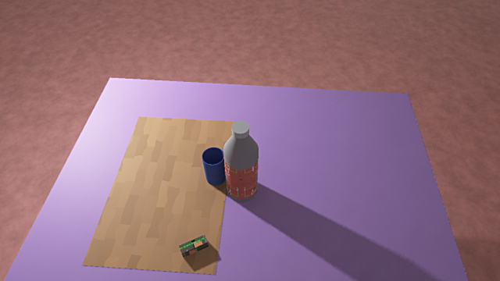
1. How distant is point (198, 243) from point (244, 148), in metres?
0.202
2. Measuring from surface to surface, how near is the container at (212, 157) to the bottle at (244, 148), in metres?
0.010
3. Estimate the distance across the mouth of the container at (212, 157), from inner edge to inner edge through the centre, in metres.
0.044
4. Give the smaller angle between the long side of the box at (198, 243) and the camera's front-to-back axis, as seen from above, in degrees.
64
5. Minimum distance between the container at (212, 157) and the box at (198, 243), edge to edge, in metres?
0.121
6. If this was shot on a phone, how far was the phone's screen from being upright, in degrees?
50
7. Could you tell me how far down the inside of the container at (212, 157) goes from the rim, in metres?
0.071
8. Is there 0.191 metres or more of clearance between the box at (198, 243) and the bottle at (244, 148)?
no
